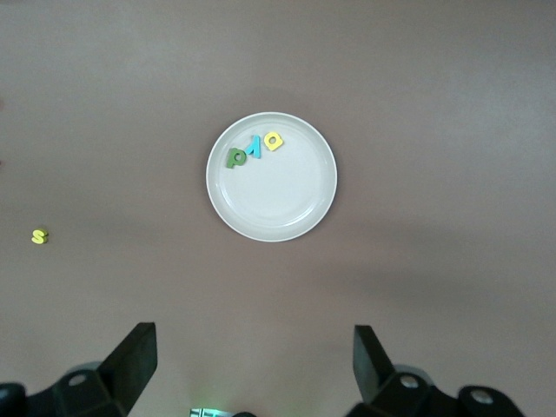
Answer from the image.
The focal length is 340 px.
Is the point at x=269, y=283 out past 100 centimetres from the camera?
No

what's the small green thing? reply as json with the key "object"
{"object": "letter p"}

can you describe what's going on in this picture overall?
a round white plate sits on a plain greyish-brown surface with a few small colourful letters on it, and a yellow letter s lies off to the left. dark gripper parts poke in at the bottom corners, and a bit of something teal and white shows at the bottom edge.

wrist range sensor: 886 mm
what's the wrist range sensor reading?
the wrist range sensor reads 886 mm.

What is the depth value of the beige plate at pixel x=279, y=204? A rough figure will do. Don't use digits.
Fifty-four centimetres

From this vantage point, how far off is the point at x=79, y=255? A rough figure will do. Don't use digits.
Fifty-eight centimetres

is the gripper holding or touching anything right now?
no, there's nothing between the gripper's fingers.

